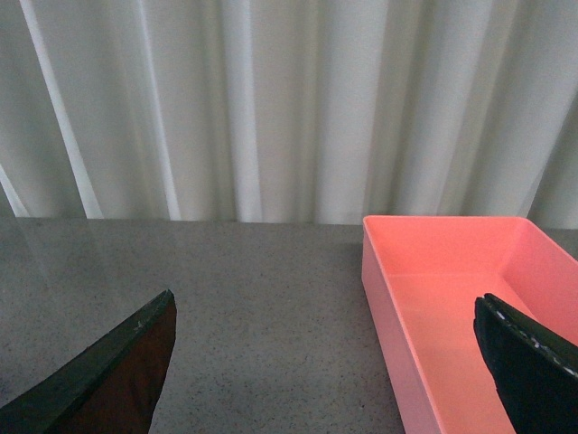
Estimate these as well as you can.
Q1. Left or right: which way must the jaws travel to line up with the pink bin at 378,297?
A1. right

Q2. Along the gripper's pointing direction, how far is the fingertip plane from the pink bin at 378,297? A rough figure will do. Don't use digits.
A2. two hundred fifty-five millimetres

